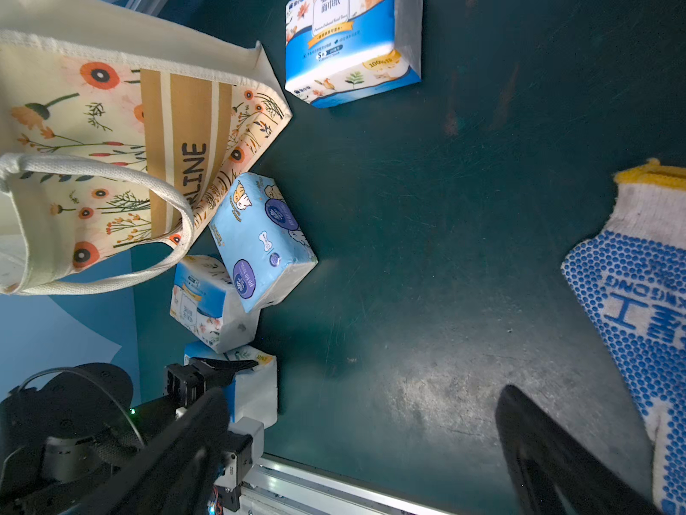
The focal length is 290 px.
(1) If I put my fingers on the left side of the glove, from the camera's view, are they between the glove and the pale blue pack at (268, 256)?
A) yes
B) no
Solution: A)
(2) Would the glove need a longer hook than the pale blue pack to pull it in to the camera?
A) yes
B) no
Solution: B)
(3) To focus on the glove instead of the pale blue pack, should a photographer set the lens farther or nearer?
A) farther
B) nearer
Solution: B)
(4) Suppose I flip the picture like a mirror. Where does the pale blue pack land relative to the glove: left or right?
A) right
B) left
Solution: A)
